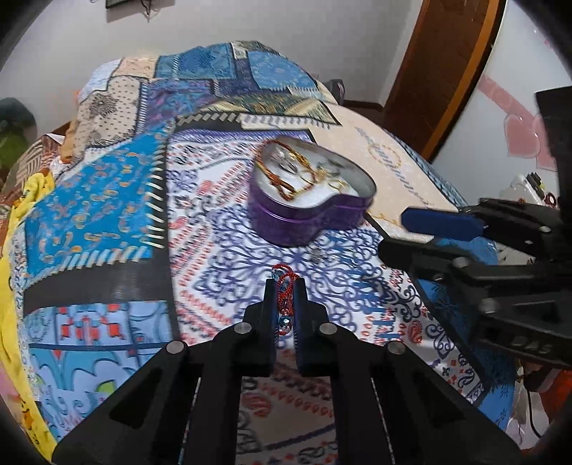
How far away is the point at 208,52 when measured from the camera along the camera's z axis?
516 mm

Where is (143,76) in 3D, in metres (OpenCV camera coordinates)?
(-0.400, -0.431, 0.403)

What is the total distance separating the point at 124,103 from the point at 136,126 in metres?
0.109

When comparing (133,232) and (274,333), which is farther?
(133,232)

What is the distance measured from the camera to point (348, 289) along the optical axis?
139mm

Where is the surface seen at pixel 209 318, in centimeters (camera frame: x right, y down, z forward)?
(-4.8, 5.4, 12.3)

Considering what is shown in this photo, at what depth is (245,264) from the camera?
141 mm

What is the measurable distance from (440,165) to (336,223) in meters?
1.229

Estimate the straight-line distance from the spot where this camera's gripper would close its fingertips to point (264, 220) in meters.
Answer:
0.045

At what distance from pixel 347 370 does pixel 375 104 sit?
7.999ft

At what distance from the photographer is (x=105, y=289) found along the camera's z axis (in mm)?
105

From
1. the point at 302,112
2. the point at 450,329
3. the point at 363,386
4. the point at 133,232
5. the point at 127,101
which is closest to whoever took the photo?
the point at 363,386

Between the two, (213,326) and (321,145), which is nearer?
(213,326)

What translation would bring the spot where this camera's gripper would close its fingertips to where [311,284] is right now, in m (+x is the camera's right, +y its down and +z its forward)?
(0.017, 0.001, 0.010)

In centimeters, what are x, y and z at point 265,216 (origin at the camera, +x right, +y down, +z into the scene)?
(-1.3, -0.9, 13.8)

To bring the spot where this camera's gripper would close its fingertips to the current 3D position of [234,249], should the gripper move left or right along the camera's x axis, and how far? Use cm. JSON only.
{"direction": "left", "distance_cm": 3.5}

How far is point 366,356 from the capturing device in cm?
6.2

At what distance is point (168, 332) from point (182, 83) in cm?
58.9

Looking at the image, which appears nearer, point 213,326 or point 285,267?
point 213,326

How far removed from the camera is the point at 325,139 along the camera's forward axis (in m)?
0.265

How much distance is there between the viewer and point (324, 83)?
1389 mm

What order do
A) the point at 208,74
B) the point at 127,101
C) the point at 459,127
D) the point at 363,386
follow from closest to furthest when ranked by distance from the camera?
the point at 363,386, the point at 127,101, the point at 208,74, the point at 459,127

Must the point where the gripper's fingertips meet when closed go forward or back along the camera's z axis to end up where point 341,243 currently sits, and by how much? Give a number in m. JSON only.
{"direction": "forward", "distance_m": 0.032}

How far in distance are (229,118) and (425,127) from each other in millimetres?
1840

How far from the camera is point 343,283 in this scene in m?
0.142

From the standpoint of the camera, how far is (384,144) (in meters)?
0.298

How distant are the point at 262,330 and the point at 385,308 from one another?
93 millimetres
